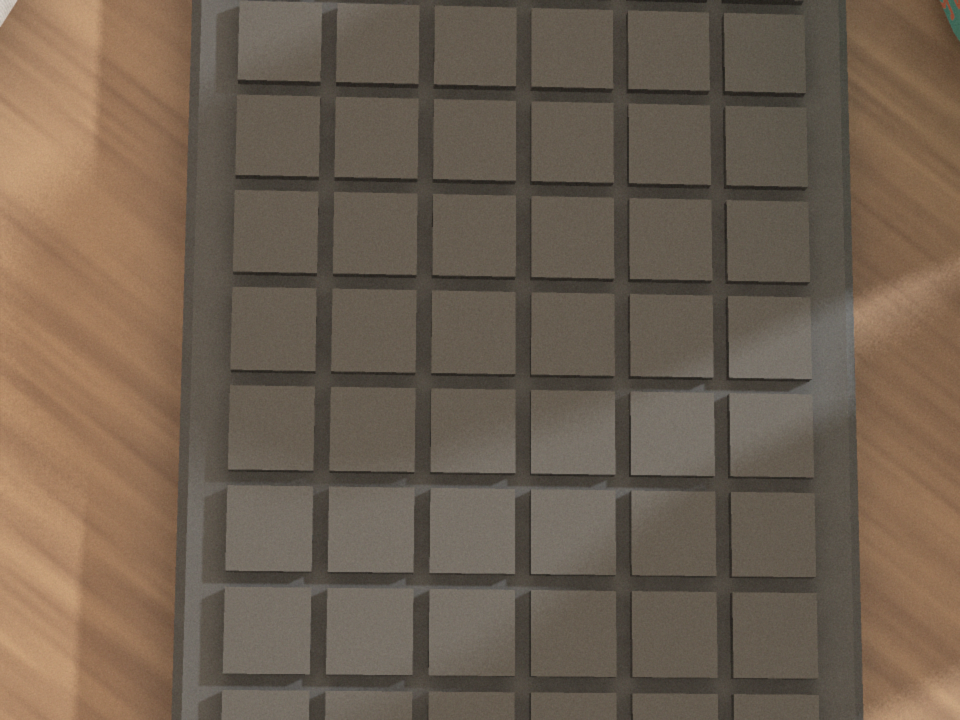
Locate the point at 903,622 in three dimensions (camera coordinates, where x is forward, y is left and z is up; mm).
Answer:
(466, -83, -51)

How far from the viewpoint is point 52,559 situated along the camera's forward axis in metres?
0.458

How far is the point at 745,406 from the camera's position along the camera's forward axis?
45.4 cm

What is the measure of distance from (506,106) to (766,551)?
3.91 inches

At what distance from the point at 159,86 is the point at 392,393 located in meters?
0.082

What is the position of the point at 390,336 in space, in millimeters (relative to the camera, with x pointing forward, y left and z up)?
(452, 17, 4)

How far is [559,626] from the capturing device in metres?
0.444

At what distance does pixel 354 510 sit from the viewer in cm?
44.6

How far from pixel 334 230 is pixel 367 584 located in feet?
0.223

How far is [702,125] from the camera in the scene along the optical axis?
46.4cm

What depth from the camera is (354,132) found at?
459 mm

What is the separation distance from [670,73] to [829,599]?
10.7cm

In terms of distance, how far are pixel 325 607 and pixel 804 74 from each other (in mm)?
140

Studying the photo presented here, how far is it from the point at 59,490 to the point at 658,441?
116 mm

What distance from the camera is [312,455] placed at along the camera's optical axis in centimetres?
44.7

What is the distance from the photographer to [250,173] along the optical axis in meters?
0.457

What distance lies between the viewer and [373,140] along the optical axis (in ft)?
1.507

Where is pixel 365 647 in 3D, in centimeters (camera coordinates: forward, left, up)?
(44.1, 2.1, -5.3)
